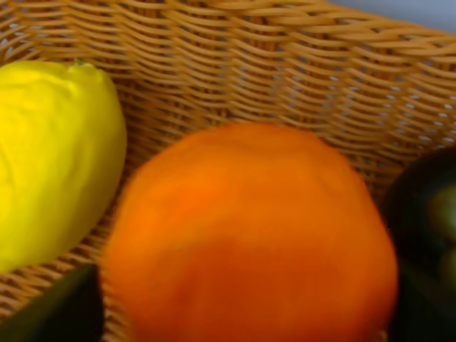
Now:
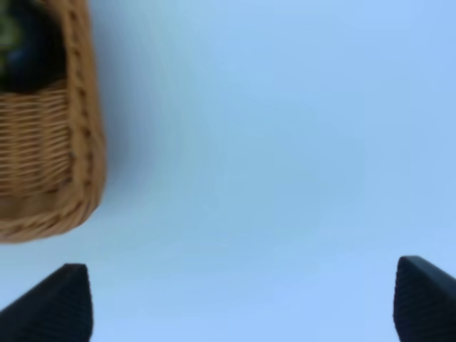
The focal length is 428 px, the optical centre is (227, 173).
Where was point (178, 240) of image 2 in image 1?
out of view
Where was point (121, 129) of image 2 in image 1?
out of view
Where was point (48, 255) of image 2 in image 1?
out of view
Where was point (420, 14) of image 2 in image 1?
out of view
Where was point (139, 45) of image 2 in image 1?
out of view
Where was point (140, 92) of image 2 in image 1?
out of view
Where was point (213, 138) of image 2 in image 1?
out of view
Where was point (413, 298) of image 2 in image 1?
on the gripper
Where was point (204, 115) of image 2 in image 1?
out of view
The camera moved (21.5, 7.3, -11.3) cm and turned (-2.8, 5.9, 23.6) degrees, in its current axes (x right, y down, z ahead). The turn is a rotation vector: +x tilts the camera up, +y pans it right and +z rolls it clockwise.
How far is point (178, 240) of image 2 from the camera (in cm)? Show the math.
Same point in image 1: out of view, so can't triangulate
Depth by eye ≈ 34.1 cm
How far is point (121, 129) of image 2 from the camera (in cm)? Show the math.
Same point in image 1: out of view, so can't triangulate
Depth by eye ≈ 35.3 cm
